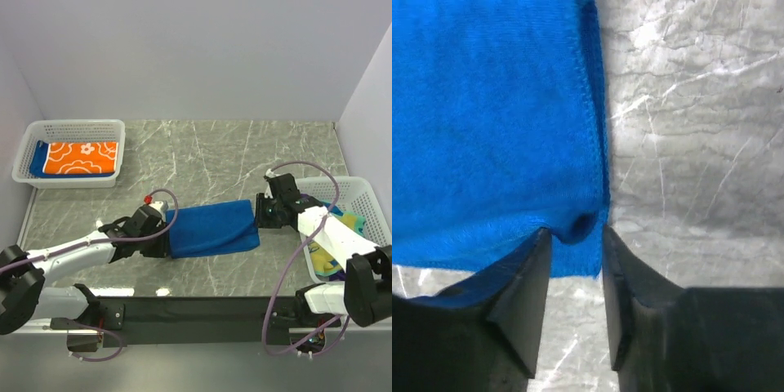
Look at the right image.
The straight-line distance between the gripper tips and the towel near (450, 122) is 10cm.
